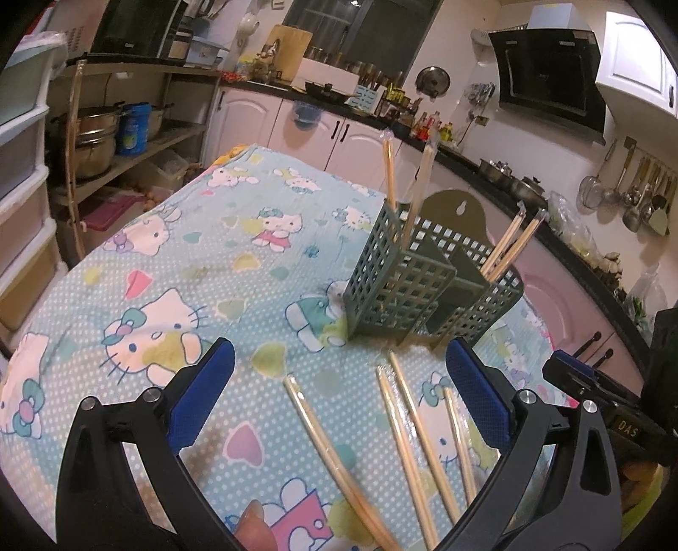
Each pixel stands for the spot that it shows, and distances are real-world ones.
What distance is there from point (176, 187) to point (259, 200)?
3.295ft

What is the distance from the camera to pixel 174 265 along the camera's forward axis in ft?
0.762

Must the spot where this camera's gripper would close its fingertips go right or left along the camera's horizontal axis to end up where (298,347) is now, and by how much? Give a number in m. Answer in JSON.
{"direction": "left", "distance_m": 0.035}

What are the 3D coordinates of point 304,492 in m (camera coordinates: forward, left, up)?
(0.125, 0.022, -0.146)

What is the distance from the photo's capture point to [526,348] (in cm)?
35.8

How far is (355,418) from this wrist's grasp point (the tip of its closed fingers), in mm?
102

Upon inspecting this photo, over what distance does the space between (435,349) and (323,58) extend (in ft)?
7.375

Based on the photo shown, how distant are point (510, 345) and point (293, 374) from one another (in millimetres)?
347

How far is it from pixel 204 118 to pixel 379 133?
1.127 m

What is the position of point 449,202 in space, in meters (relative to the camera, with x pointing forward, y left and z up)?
(0.252, -0.117, 0.072)

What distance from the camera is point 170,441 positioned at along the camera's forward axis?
0.048 meters

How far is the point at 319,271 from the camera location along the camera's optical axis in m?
0.317

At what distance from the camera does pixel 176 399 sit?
0.202ft

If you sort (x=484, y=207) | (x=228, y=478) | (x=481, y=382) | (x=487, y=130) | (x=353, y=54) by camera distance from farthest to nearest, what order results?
(x=353, y=54) → (x=487, y=130) → (x=484, y=207) → (x=228, y=478) → (x=481, y=382)

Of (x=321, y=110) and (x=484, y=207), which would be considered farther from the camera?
(x=321, y=110)

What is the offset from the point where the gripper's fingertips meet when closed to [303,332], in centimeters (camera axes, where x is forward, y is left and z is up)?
(10.6, 3.2, -2.3)

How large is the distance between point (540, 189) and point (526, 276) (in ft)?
2.420

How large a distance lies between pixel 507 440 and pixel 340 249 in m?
0.339

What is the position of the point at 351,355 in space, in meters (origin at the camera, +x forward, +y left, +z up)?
(0.237, -0.012, -0.080)

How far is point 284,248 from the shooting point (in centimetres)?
32.9

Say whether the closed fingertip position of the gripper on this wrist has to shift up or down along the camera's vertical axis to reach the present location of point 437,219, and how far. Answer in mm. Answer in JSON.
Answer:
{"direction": "up", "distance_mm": 89}

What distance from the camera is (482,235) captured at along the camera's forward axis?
0.918ft

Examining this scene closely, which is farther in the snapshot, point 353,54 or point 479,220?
point 353,54

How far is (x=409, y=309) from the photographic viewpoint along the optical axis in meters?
0.243

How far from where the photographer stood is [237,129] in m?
1.378

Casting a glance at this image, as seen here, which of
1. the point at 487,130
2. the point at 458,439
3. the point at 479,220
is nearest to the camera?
the point at 458,439
